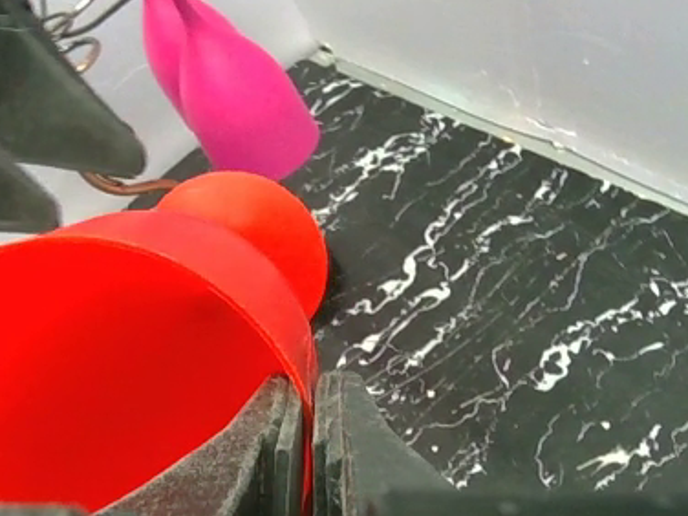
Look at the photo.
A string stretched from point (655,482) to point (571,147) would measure 13.4 inches.
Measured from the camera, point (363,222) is 28.9 inches away.
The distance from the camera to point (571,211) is 25.4 inches.
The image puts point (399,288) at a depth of 26.0 inches.
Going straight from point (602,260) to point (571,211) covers 2.5 inches.
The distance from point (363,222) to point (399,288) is 4.0 inches.
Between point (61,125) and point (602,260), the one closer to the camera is point (61,125).
